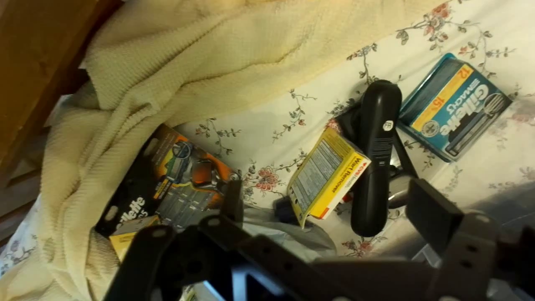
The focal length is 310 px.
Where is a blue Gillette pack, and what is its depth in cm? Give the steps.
Position in the image: (457, 109)
Edges: (421, 84), (481, 135)
Span in the image = sqrt((481 - 421)^2 + (135 - 84)^2) = 79 px
Actual span ≈ 9.0 cm
Distance = focal length * actual span / span in the image = 310 * 9.0 / 79 = 35.3 cm
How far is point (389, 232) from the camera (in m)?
0.443
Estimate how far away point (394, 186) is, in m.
0.409
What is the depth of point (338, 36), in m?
0.333
